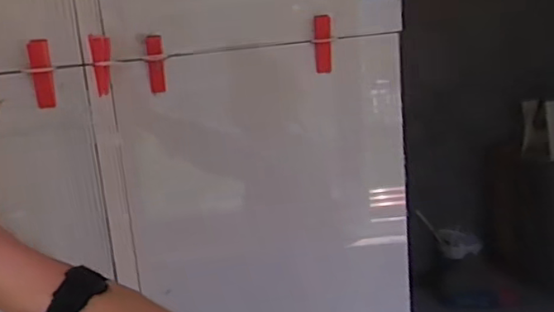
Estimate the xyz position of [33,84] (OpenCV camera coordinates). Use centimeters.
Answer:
(-27.2, -8.1, 65.0)

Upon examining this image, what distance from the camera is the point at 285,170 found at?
176.6 cm

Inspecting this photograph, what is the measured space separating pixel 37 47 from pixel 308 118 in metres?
1.110

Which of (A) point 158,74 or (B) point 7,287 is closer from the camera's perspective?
(B) point 7,287

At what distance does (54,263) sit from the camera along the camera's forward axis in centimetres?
39.3

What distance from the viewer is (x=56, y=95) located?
663 mm

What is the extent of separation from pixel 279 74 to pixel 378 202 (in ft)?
2.022

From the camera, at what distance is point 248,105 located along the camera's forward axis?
1743 millimetres

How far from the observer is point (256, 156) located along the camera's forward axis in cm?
178.2

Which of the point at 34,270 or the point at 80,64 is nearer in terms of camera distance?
the point at 34,270

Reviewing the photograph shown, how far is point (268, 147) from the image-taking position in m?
1.767

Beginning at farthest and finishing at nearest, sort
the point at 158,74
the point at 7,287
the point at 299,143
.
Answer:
the point at 299,143, the point at 158,74, the point at 7,287

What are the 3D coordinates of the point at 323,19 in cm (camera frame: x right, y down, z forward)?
(6.0, -17.8, 80.0)

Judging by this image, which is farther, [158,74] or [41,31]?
[158,74]

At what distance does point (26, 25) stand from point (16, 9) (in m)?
0.019

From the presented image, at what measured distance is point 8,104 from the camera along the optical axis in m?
0.657

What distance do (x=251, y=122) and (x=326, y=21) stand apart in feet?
3.196

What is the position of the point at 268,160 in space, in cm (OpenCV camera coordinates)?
(-2.7, 1.3, 177.3)

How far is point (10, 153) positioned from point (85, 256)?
0.148m

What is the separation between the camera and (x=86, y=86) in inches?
26.25

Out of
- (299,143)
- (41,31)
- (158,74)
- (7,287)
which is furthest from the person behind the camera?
(299,143)

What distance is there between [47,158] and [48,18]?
0.516 feet

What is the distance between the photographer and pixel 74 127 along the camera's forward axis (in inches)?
26.46
